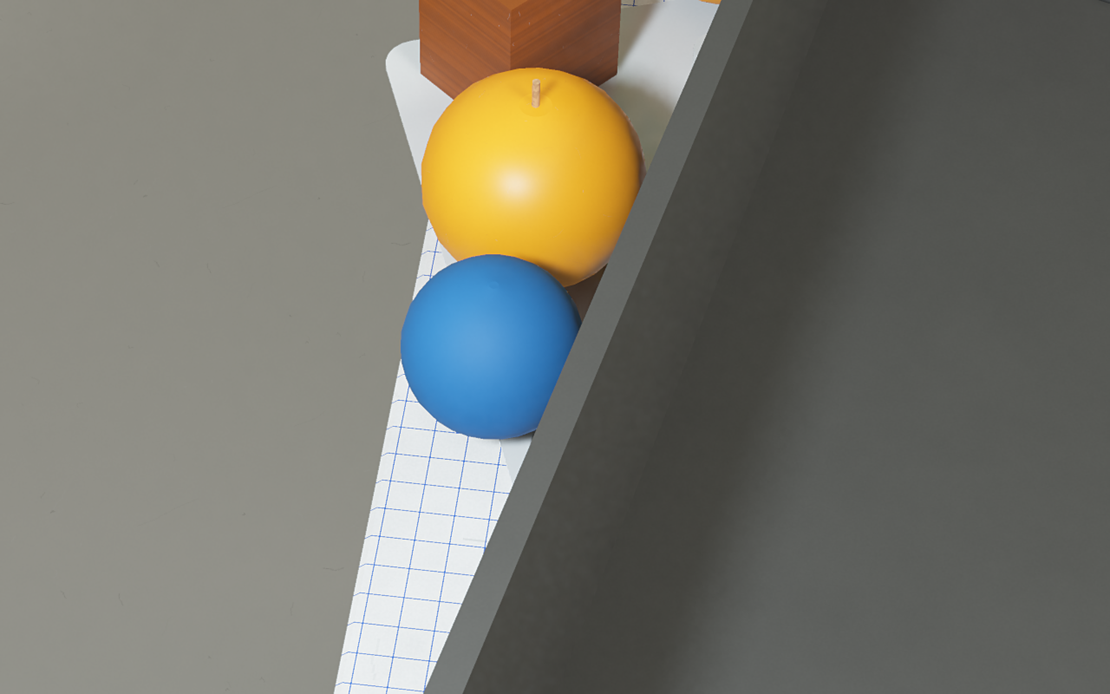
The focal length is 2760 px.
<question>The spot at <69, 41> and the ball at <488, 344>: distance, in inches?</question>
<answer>Roughly 55.0 inches.</answer>
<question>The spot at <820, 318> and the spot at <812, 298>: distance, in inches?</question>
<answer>Roughly 0.3 inches.</answer>
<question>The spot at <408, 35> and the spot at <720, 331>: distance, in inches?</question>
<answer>Roughly 51.4 inches.</answer>
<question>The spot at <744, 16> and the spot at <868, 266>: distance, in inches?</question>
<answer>Roughly 5.0 inches.</answer>
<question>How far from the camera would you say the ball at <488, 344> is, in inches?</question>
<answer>Roughly 32.4 inches.</answer>
